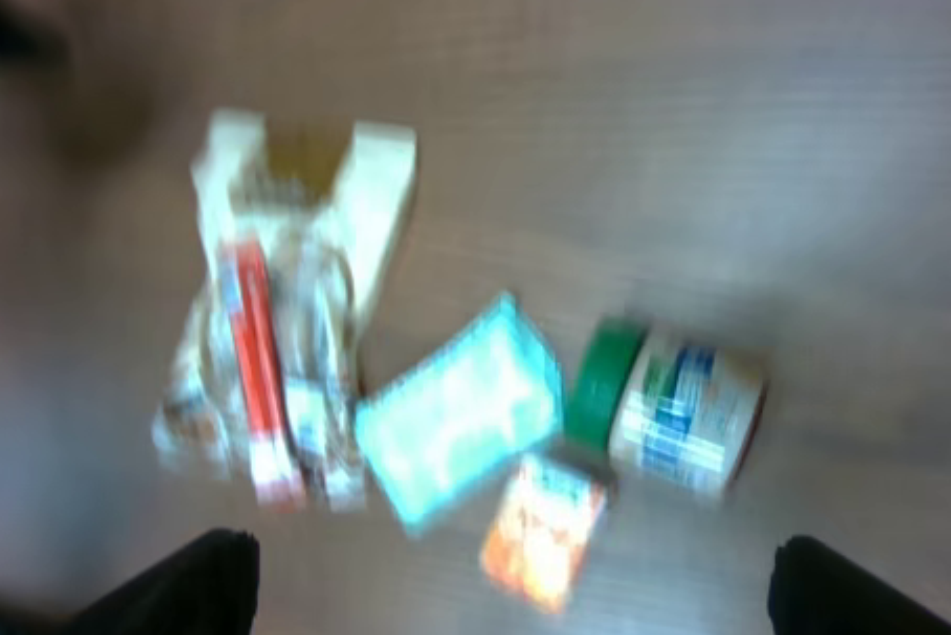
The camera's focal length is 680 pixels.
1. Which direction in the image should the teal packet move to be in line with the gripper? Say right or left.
right
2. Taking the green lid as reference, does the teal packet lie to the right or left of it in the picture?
left
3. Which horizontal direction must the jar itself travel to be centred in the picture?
left
